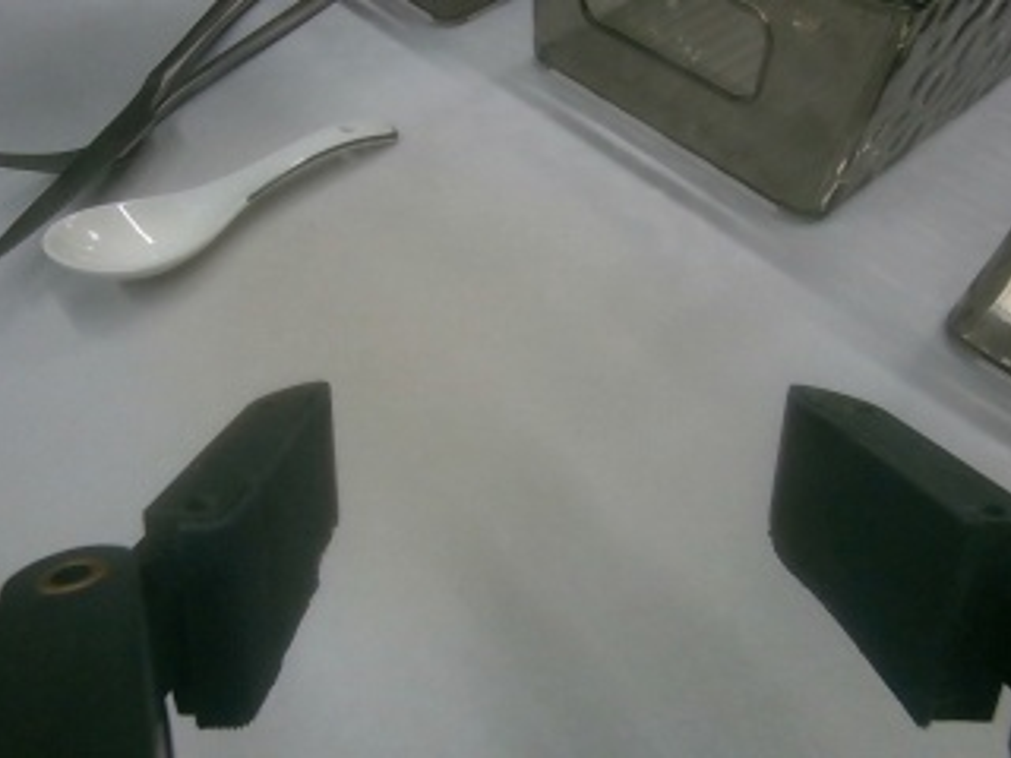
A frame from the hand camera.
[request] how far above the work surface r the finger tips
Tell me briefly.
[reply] The tips are 7.8 cm up.
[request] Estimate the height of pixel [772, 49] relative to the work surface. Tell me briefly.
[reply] Its height is 5.3 cm.
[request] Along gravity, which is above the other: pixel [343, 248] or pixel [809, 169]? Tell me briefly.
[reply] It's pixel [809, 169].
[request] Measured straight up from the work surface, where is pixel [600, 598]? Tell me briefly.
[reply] Its height is 0.0 cm.
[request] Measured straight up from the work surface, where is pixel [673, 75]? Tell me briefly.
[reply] Its height is 2.8 cm.
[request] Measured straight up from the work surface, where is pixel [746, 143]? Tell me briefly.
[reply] It's 1.9 cm up.
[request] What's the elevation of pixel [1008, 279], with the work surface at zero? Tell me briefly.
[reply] Its height is 2.9 cm.
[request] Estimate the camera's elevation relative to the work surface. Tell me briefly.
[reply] The camera is at 17.7 cm.
